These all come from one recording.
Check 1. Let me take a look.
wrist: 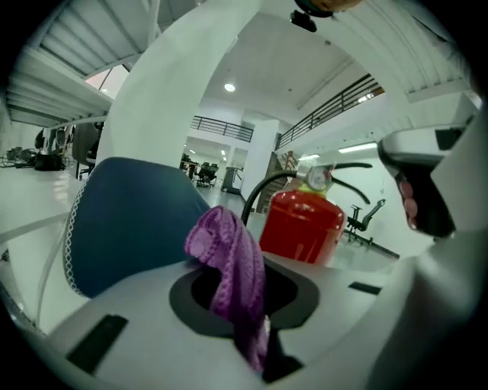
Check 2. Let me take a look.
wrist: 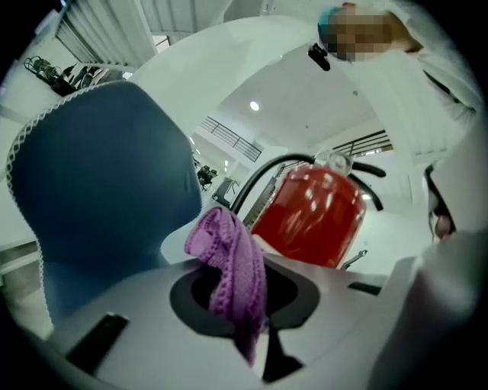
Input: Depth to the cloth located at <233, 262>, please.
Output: around 0.071 metres
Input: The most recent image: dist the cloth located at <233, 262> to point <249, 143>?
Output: around 6.086 metres
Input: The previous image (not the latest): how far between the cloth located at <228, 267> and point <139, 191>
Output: around 0.265 metres
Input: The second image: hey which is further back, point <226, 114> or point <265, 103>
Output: point <226, 114>
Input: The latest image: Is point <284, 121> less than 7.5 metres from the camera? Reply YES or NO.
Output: YES
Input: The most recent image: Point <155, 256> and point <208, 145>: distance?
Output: around 5.819 metres
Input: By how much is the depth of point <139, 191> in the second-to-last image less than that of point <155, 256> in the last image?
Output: 0.099 metres
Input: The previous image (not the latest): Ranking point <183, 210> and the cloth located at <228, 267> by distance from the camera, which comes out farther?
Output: point <183, 210>
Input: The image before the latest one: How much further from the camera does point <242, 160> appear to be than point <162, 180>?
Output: around 5.181 metres
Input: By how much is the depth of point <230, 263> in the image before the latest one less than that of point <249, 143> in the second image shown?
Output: 5.449 metres
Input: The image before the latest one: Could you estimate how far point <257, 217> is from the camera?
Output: around 1.928 metres
